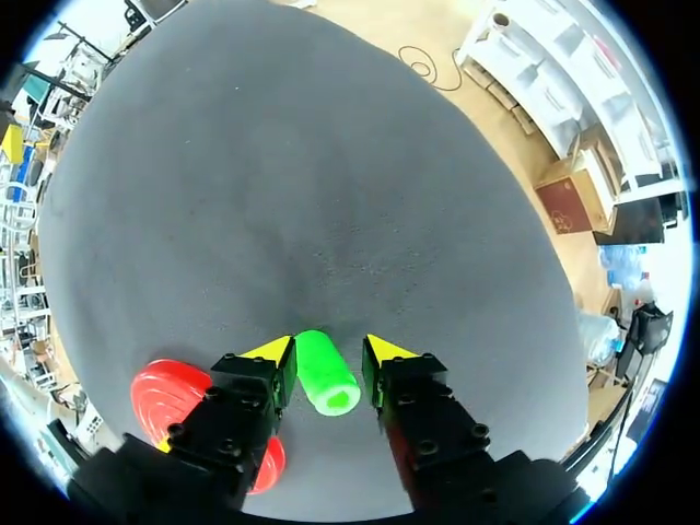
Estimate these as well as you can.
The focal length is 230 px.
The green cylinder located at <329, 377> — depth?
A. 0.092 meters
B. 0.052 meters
A
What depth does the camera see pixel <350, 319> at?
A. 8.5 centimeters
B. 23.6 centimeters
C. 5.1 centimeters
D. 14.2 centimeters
D
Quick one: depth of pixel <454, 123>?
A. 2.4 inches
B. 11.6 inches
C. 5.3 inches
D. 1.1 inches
C
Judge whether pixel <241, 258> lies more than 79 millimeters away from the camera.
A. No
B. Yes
B
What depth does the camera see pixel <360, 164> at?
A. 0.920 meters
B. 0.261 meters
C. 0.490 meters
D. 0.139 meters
D
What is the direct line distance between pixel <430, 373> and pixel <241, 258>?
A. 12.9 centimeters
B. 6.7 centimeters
A
